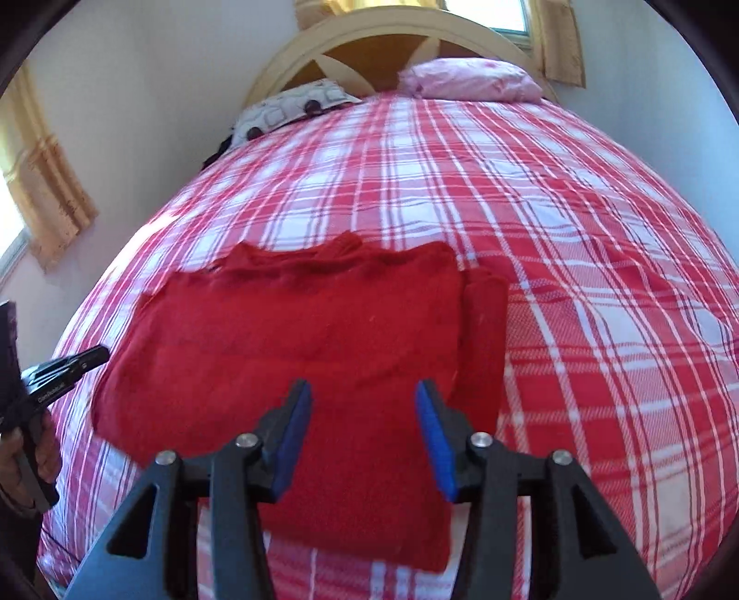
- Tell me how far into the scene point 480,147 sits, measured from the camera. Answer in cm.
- about 44.8cm
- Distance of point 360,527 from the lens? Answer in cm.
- about 12.4cm
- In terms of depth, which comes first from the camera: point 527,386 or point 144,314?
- point 527,386
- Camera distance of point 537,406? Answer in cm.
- about 15.3cm
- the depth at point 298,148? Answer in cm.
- about 66.3cm
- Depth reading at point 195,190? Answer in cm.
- about 71.3cm
